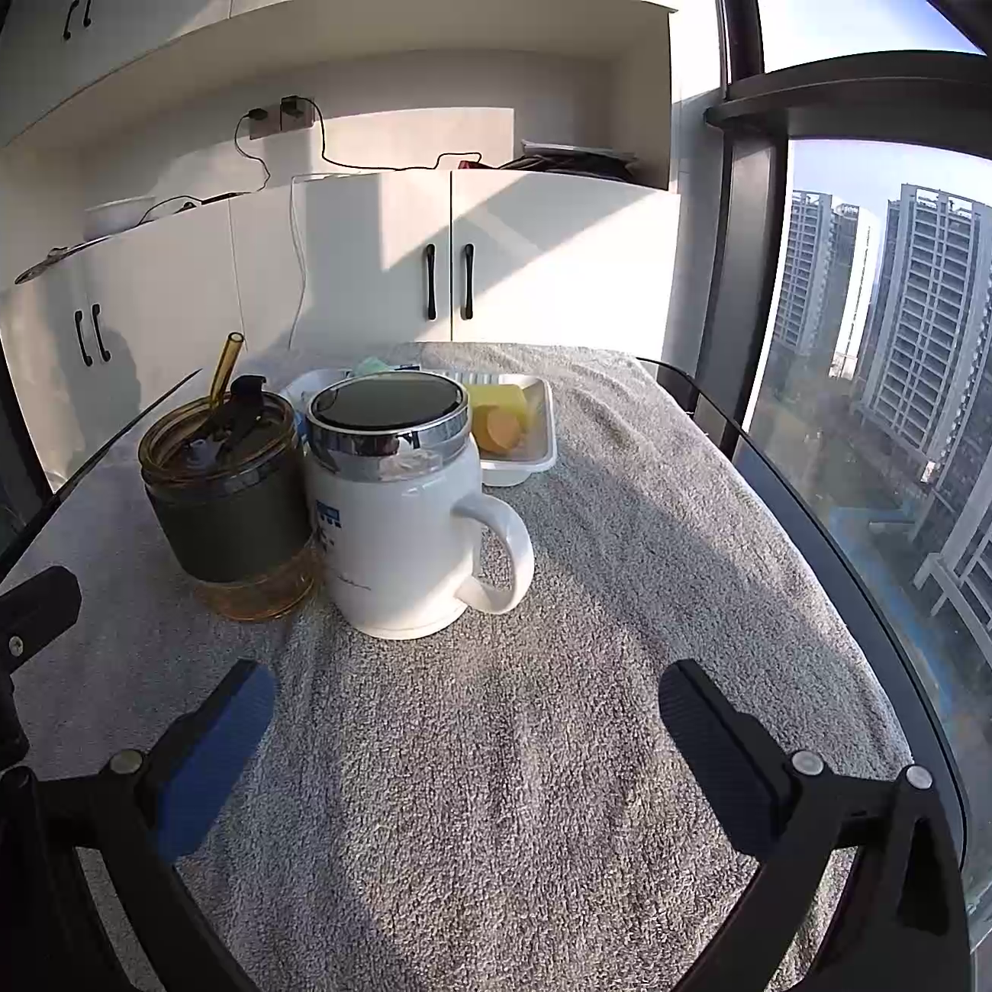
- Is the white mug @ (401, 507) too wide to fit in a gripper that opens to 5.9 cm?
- yes
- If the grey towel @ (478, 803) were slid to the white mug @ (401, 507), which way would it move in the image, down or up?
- up
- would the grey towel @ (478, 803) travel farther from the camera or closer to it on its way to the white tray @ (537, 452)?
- farther
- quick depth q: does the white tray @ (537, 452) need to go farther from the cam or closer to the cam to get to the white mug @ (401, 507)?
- closer
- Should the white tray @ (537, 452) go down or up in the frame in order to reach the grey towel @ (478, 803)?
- down
